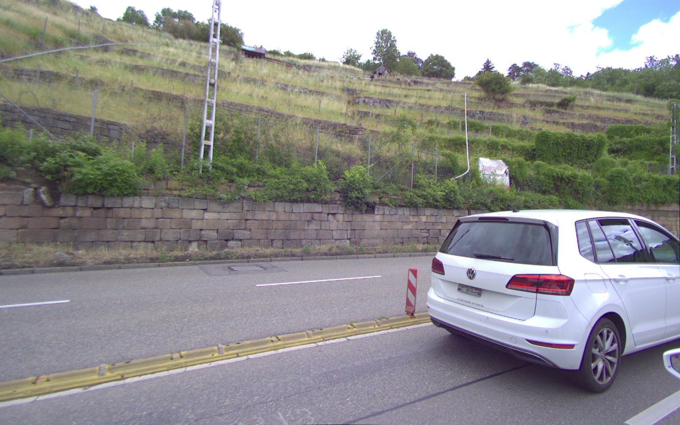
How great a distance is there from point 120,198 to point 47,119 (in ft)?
11.5

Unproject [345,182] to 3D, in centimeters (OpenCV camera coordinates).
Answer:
(10, -116, 1280)

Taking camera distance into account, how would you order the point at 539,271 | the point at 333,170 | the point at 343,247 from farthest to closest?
the point at 333,170, the point at 343,247, the point at 539,271

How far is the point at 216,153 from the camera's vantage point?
1156cm

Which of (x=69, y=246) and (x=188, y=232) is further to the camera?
(x=188, y=232)

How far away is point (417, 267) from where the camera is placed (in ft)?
10.0

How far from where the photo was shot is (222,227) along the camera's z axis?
10367 millimetres

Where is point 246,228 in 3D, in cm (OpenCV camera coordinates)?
(-295, 39, 1076)

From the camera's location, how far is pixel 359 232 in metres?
12.7

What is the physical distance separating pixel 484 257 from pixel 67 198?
977 cm

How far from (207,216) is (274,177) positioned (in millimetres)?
2529

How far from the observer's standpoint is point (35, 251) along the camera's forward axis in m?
7.96

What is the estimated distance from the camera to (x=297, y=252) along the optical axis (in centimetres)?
1088

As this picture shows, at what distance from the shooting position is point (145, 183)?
968cm

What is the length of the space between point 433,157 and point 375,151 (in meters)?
4.82

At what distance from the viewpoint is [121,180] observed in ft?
29.8

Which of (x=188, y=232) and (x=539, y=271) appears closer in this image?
(x=539, y=271)

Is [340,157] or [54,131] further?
[340,157]

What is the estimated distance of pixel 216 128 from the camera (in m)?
11.7

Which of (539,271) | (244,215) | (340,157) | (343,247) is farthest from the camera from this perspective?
(340,157)

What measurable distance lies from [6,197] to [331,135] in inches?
382

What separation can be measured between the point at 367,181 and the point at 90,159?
333 inches

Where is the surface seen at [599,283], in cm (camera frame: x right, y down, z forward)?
(224, 57, 304)
